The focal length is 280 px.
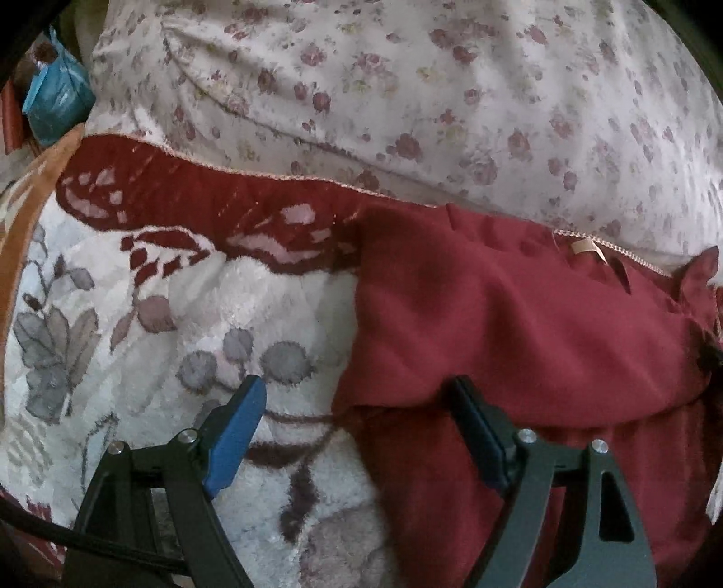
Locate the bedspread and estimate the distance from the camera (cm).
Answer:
(136, 339), 15.4 cm

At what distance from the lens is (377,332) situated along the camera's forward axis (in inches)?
4.39

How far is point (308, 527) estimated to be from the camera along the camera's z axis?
89 mm

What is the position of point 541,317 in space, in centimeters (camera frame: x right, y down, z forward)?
(9.9, 0.8, 12.7)

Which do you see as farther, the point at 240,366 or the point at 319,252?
the point at 319,252

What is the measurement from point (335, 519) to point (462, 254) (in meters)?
0.131

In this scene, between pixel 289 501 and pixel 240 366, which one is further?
pixel 240 366

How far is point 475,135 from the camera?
209 mm

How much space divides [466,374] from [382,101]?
243mm

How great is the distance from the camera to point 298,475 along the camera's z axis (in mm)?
105

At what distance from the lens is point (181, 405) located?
4.51 inches

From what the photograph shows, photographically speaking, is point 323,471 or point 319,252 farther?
point 319,252

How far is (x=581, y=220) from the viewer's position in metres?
0.224

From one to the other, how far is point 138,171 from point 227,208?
0.136 metres

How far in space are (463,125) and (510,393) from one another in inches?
9.12

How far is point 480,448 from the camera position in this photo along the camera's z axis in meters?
0.074

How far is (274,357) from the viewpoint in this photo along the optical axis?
14.1cm

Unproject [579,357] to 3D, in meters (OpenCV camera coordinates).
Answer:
(0.119, 0.029, 0.112)
